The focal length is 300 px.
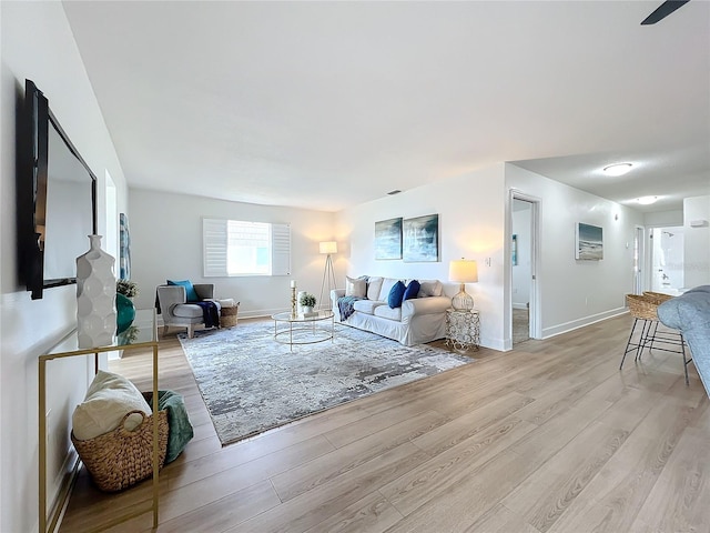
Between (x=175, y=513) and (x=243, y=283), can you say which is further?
(x=243, y=283)

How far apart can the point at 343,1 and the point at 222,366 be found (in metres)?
3.23

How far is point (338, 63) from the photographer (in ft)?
6.21

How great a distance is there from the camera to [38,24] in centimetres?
122

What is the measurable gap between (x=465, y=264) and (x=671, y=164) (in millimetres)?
2967

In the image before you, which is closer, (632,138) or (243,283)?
(632,138)

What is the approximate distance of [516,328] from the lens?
5152 millimetres

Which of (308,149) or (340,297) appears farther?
(340,297)

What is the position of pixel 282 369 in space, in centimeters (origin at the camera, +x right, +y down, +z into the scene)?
(-76, 107, 311)

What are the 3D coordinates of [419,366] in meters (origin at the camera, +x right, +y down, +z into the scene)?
(0.69, 1.07, 3.17)

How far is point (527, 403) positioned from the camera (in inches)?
91.8

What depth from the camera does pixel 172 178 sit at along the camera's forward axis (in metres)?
4.47

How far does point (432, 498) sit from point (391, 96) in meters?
2.53

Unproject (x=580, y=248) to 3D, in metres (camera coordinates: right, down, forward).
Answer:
(3.79, -0.31, 4.99)

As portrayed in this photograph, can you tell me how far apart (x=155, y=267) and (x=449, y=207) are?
5.16 meters

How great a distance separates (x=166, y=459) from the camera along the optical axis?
65.1 inches

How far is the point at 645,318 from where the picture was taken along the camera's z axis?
9.95ft

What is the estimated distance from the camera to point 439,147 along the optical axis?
326 centimetres

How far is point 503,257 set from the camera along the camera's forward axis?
378 centimetres

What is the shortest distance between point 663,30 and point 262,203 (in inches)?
232

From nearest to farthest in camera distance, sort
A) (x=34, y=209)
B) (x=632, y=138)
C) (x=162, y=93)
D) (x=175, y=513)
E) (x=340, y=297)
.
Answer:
(x=34, y=209)
(x=175, y=513)
(x=162, y=93)
(x=632, y=138)
(x=340, y=297)

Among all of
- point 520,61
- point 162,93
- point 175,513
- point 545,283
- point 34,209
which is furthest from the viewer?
point 545,283

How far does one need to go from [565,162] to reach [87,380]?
204 inches
